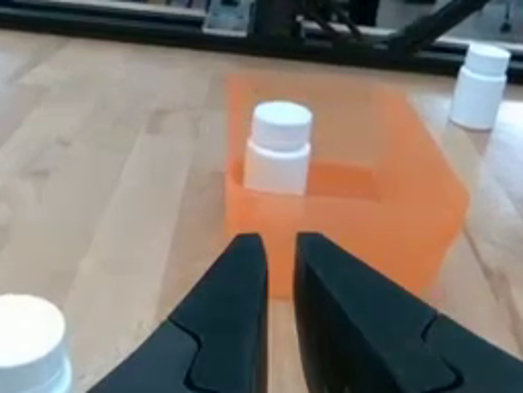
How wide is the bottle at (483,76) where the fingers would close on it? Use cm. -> 4.2 cm.
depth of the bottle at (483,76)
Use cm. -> 58.4 cm.
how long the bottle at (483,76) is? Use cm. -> 7.6 cm.
